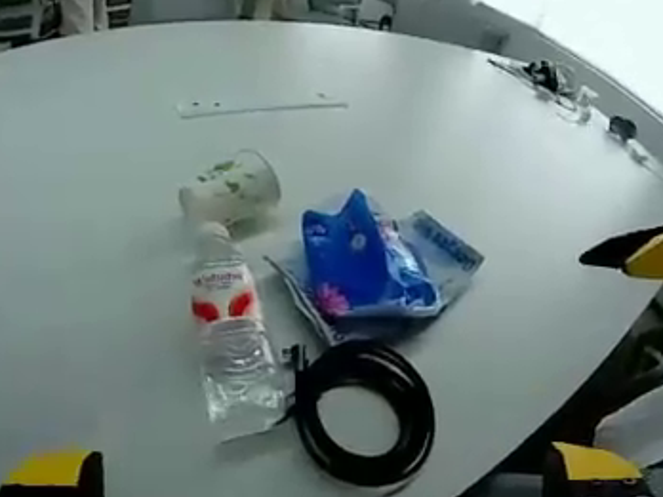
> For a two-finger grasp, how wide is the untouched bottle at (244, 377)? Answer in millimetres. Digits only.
44
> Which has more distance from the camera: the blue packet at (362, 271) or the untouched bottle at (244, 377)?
blue packet
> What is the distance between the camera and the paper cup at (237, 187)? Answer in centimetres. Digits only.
36.1
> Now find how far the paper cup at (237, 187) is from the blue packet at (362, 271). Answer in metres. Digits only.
0.139
